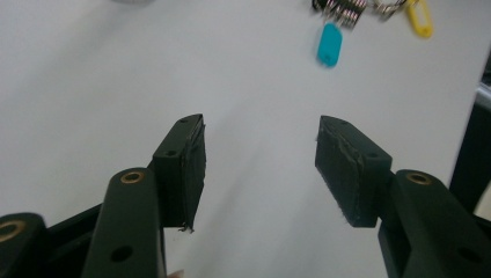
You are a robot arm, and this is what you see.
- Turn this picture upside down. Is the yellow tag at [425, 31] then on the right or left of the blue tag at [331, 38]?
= left
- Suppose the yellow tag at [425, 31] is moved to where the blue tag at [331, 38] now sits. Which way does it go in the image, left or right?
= left
